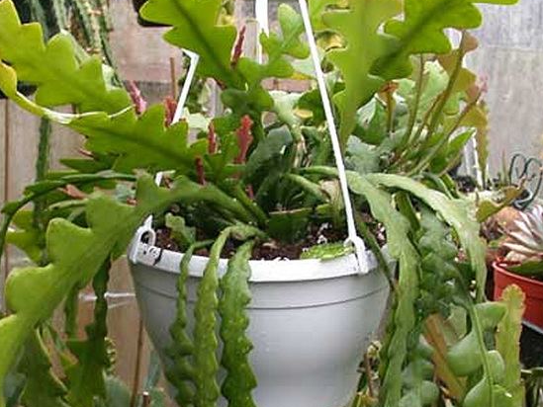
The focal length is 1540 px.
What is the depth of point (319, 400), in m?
1.207
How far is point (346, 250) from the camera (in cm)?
115.7
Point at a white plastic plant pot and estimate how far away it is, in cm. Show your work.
Location: (282, 326)
Edge pixels: (134, 279), (363, 352)
Size in pixels = √((363 − 134)² + (352 − 279)²) = 240 px
Physical size ≈ 18.4 cm
Distance = focal length × physical size ÷ size in pixels = 1540 × 18.4 ÷ 240 = 118.1 cm
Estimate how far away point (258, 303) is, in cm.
115.7
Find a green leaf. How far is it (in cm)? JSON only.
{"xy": [1, 351], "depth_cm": 105.8}
